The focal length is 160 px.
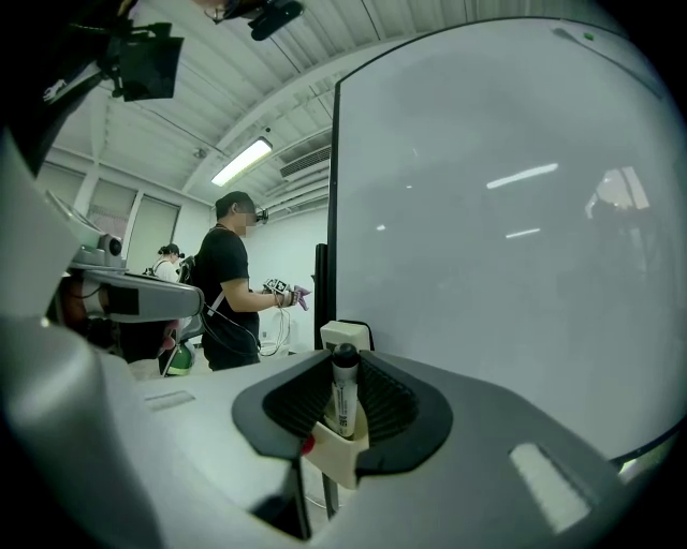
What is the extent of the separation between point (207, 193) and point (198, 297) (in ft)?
12.625

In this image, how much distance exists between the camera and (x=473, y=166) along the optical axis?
140 millimetres

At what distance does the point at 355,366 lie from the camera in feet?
0.316

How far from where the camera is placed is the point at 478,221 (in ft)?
0.458

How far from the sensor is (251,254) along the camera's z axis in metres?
3.522

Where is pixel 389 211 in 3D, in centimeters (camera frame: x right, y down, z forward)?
(5.9, -8.2, 20.7)

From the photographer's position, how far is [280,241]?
10.329ft

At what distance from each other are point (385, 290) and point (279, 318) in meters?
2.339

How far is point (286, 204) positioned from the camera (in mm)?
2640

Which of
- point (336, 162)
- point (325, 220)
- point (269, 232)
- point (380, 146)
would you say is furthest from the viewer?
point (269, 232)

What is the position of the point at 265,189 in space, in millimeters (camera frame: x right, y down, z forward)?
(-1501, -1561, 2664)

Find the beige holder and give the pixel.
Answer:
(335, 454)

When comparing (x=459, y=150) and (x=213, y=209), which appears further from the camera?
(x=213, y=209)

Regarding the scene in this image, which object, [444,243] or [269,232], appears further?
[269,232]

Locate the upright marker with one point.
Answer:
(345,391)

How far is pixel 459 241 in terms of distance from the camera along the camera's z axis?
151 mm

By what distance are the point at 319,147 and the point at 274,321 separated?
2.536 metres

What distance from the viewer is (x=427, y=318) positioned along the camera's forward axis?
16.6 cm

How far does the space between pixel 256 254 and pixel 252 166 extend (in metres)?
2.005
